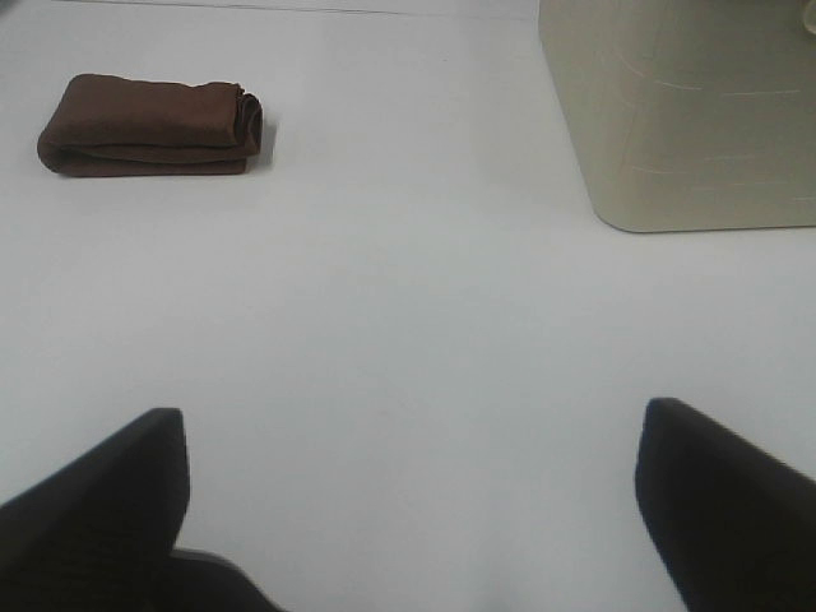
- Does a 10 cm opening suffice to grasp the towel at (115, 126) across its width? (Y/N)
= Y
